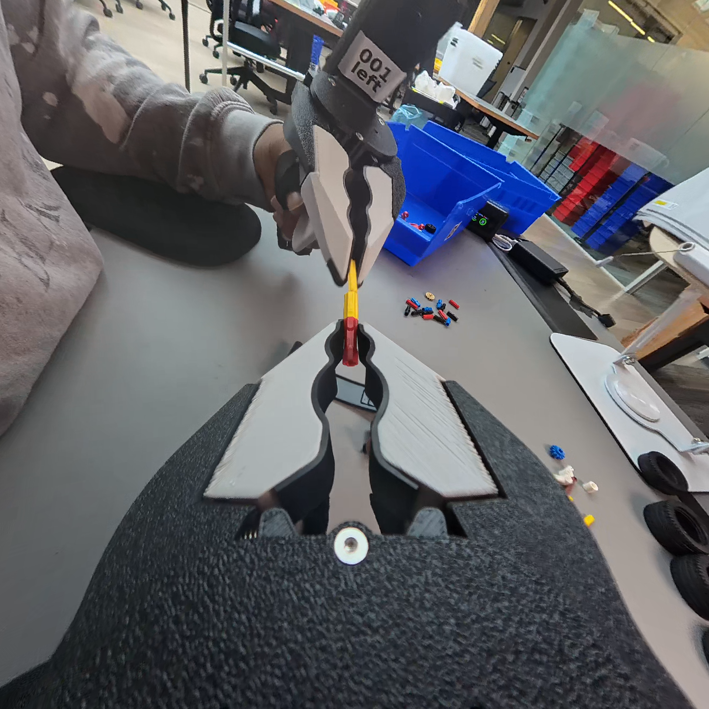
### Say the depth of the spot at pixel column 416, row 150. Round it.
That's 0.58 m.

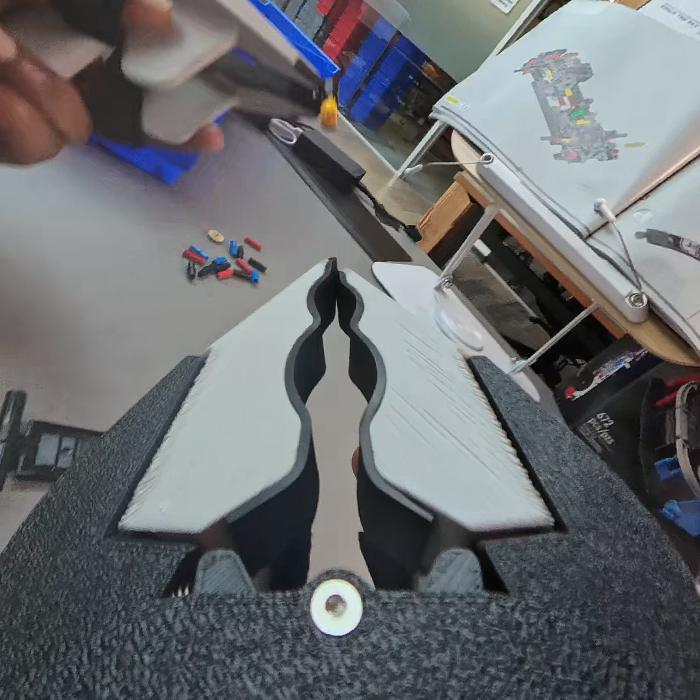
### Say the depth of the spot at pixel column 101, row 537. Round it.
That's 0.06 m.

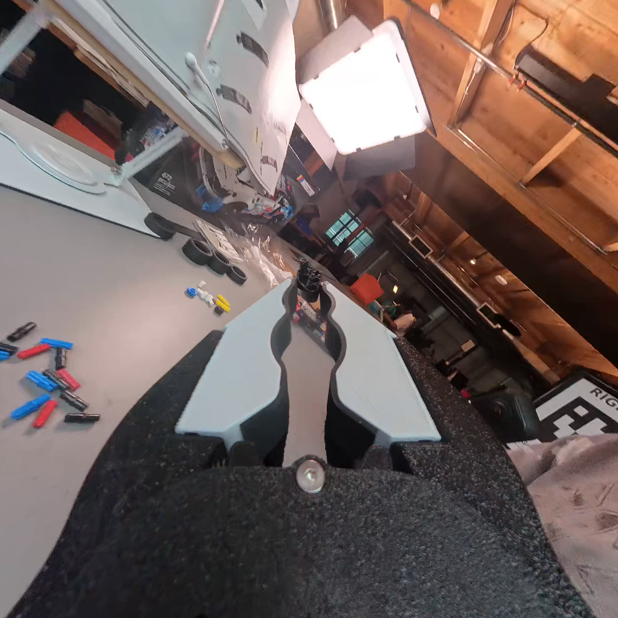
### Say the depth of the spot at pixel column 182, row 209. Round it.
That's 0.56 m.

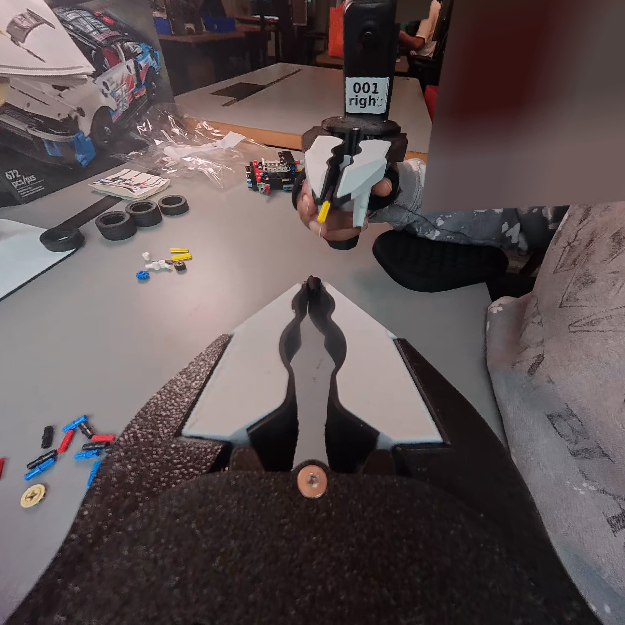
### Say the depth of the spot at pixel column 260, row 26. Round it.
That's 3.19 m.

